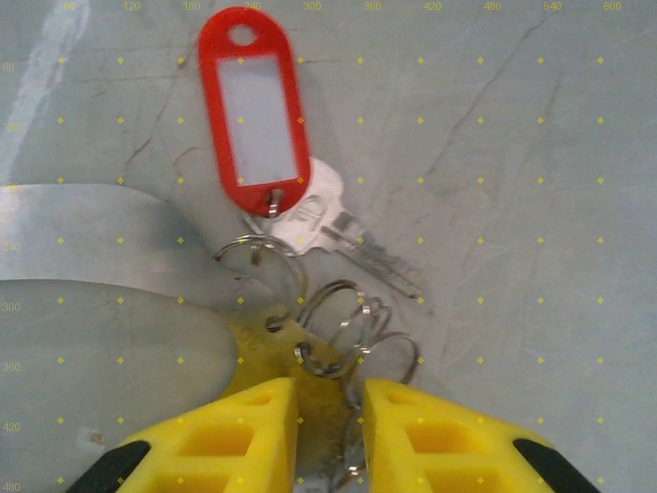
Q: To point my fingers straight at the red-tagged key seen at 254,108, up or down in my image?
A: up
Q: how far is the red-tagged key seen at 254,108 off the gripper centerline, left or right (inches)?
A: left by 0.7
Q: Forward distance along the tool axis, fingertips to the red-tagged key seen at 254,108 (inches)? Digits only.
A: 1.3
